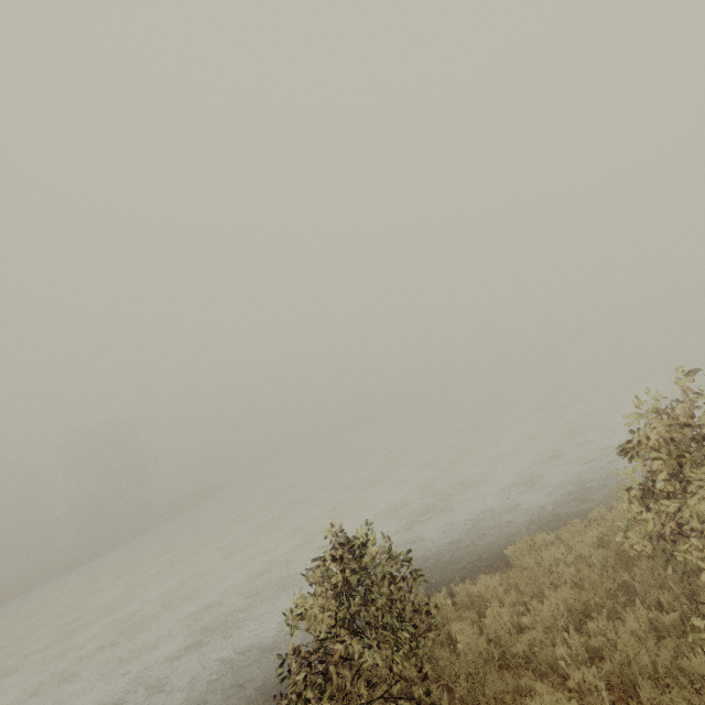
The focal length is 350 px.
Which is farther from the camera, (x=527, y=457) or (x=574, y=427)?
(x=574, y=427)

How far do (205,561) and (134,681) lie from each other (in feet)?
30.8

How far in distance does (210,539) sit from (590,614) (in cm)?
2301

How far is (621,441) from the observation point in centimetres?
1171

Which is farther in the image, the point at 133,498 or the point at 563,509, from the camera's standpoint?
the point at 133,498

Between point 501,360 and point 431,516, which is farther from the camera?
point 501,360

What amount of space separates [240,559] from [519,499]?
12.7m

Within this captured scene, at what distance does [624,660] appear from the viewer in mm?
4215

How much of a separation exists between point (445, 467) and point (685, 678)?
13.5 meters

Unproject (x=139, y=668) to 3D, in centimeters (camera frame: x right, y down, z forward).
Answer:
(-599, 887, 991)

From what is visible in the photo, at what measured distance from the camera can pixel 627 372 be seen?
22328 millimetres

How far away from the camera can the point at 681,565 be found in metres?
5.04

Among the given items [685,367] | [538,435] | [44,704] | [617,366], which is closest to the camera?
[44,704]

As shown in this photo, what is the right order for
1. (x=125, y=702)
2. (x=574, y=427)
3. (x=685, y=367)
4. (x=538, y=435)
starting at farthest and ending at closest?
(x=685, y=367) → (x=538, y=435) → (x=574, y=427) → (x=125, y=702)

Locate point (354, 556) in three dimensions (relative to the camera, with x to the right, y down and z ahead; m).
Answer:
(0.02, 2.96, 5.11)

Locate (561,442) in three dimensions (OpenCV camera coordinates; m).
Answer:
(8.35, 3.59, 14.10)

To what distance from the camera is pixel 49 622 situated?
18375 millimetres

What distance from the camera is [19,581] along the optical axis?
33750 millimetres
